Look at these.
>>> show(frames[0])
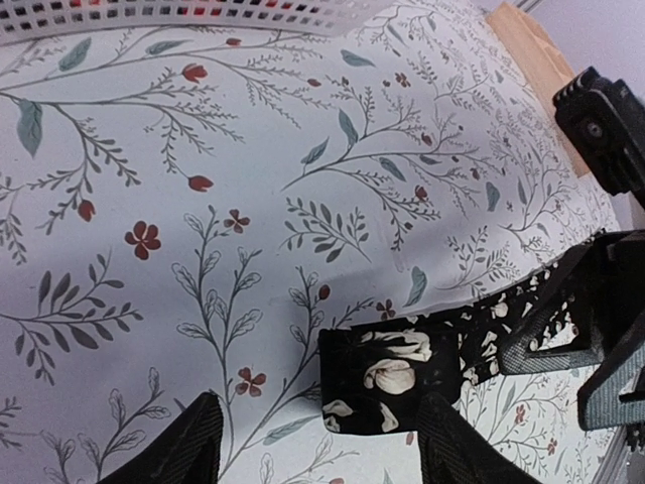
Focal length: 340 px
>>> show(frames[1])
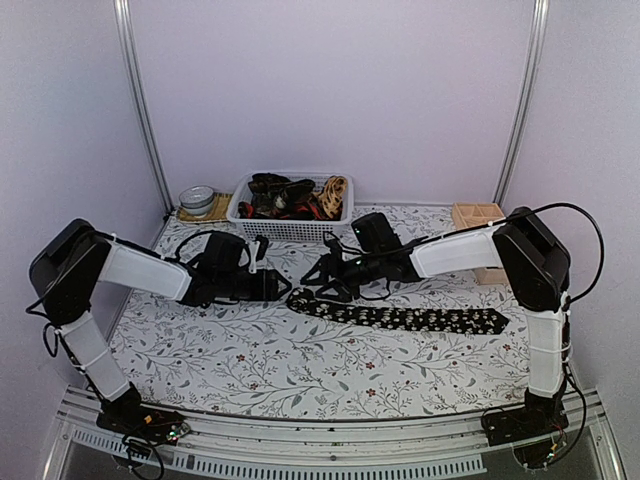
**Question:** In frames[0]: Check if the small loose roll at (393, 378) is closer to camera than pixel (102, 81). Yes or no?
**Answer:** yes

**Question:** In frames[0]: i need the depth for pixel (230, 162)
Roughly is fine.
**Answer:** ~171mm

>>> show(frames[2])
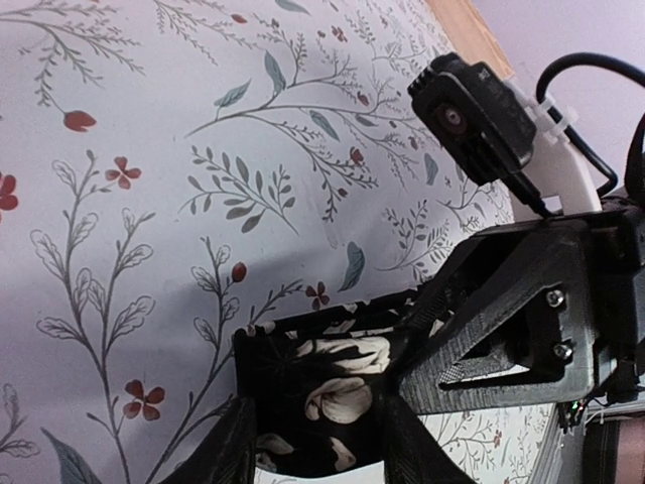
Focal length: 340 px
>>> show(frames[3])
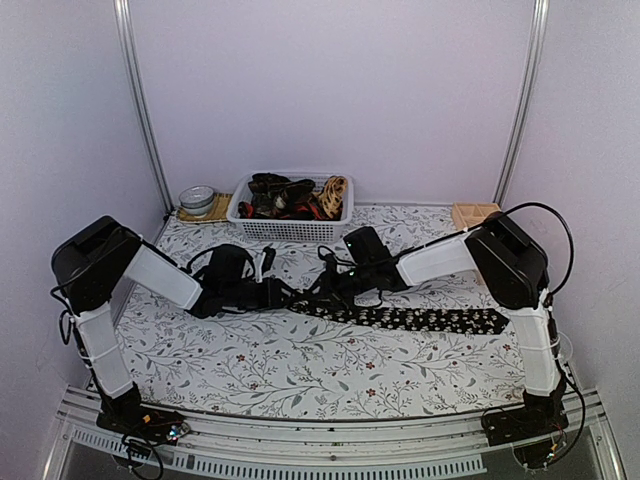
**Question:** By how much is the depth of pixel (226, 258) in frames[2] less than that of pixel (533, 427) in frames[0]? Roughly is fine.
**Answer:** 89mm

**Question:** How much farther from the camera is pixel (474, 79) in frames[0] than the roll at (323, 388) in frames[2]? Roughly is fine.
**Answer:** 247mm

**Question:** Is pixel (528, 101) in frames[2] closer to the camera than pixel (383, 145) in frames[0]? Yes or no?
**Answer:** yes

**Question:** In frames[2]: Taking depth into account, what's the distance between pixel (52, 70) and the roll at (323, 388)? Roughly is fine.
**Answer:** ~144mm

